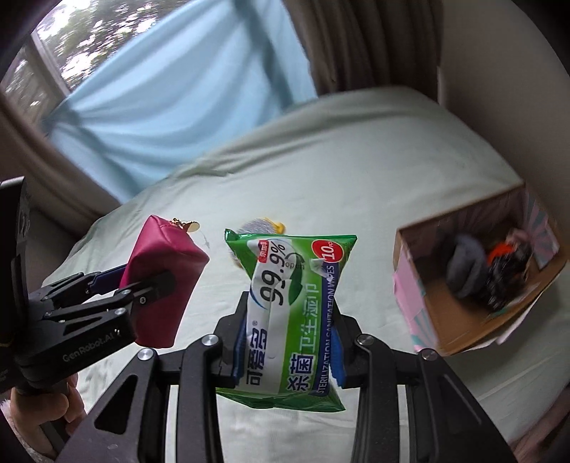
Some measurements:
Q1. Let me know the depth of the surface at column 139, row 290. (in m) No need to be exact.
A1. 0.12

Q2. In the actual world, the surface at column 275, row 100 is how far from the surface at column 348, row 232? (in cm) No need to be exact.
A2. 74

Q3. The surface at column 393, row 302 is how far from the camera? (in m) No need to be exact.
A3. 0.30

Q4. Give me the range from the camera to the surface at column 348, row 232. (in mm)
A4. 380

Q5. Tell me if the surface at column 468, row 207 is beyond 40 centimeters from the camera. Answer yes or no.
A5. No.

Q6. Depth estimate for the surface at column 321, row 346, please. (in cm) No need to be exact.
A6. 8

